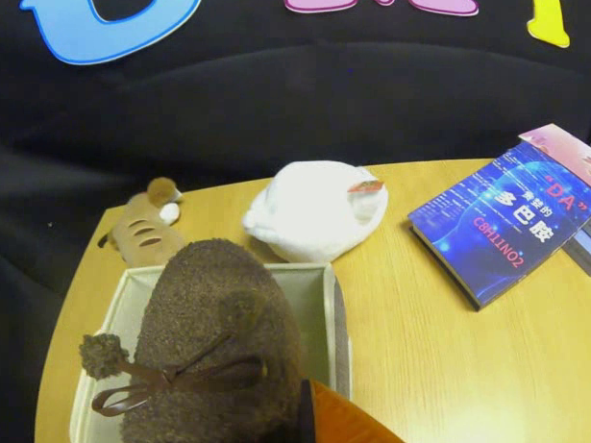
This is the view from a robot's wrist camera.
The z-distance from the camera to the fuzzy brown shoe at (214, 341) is 117 mm.
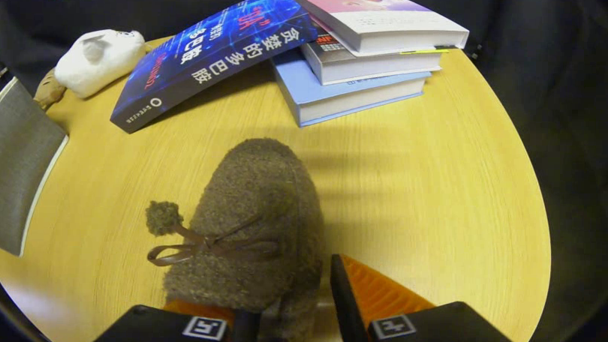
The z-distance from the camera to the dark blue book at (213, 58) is 222 mm.
